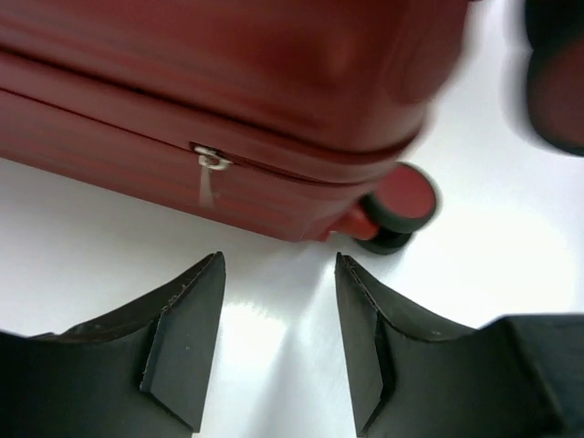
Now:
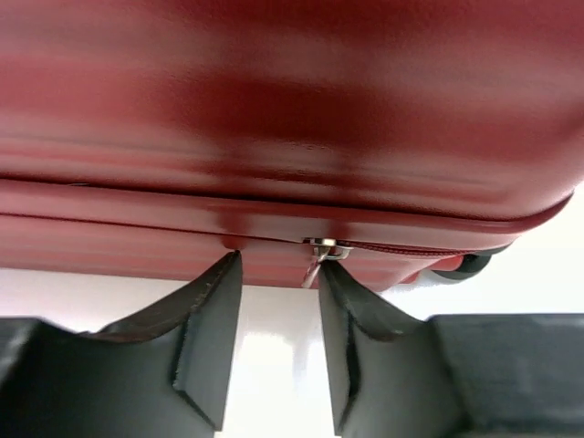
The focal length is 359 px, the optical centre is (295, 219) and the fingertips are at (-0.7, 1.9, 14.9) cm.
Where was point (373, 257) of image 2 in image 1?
[267, 191]
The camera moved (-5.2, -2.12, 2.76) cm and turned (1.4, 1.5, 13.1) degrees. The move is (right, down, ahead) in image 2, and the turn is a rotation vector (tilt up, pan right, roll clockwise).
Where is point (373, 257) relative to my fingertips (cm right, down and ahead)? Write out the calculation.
Match in image 1: (267, 191)
Lens distortion: small
Without the rotation = (267, 191) rotated by (-1.4, -1.5, -13.1) degrees = (253, 208)
Disparity in x = 253 - 373 = -120 px
Pixels from centre = 253 - 295 = -42 px
Depth = (focal length * move right - pixels from centre * move ahead) / disparity = (359 * (-5.2) - (-42) * 2.76) / (-120) = (-1866.8 - (-115.92)) / (-120) = -1750.88 / (-120) = 14.6 cm
Right of the camera = (x - centre x) * depth / focal length = (373 - 295) * 14.6 / 359 = 3.2 cm
Down from the camera = (y - centre y) * depth / focal length = (257 - 219) * 14.6 / 359 = 1.5 cm
From the fingertips = (right, down, depth) - fingertips = (3.2, 1.5, 14.6) - (-0.7, 1.9, 14.9) = (3.9, -0.4, -0.3) cm
Would closing now pinch that exact spot? maybe
